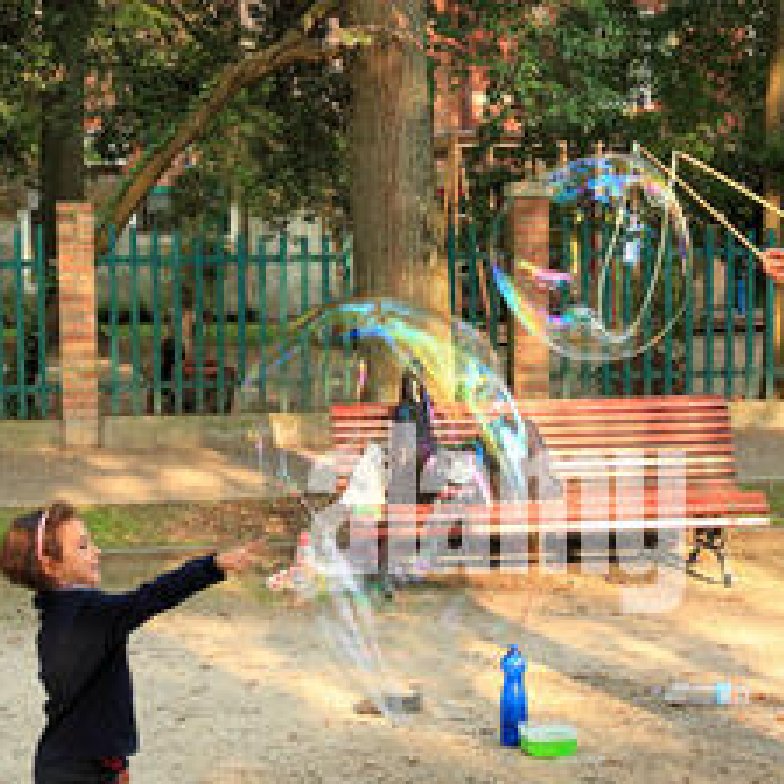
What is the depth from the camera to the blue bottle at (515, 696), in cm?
825.8
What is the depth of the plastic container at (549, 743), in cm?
810.2
